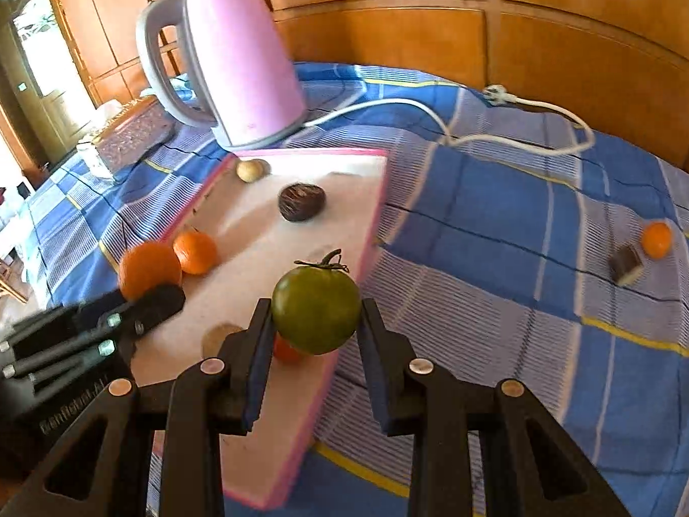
Between the green tomato and the checked cloth, the more distant from the lens is the checked cloth.
The green tomato measures 3.2 cm across.
